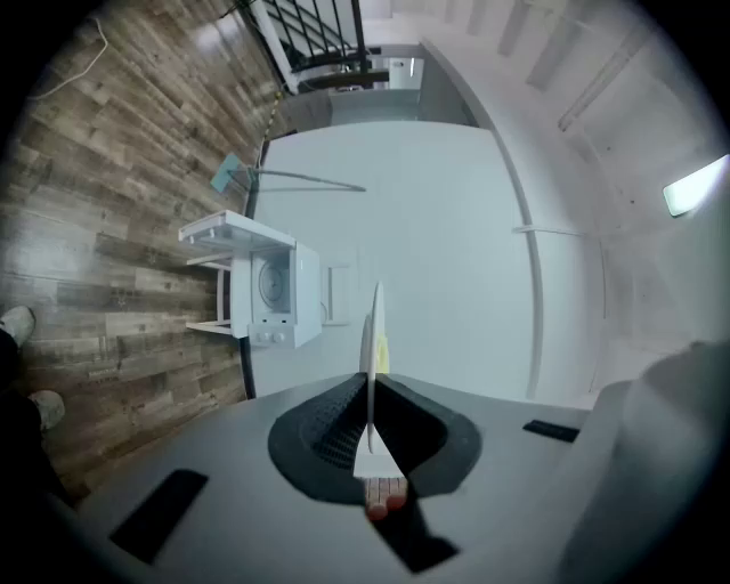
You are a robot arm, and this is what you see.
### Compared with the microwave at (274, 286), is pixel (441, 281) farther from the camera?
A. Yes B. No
A. Yes

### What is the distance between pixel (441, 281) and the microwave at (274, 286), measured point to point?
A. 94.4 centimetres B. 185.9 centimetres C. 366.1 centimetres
A. 94.4 centimetres

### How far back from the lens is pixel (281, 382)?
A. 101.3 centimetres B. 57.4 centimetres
A. 101.3 centimetres

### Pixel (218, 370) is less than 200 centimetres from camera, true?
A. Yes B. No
A. Yes

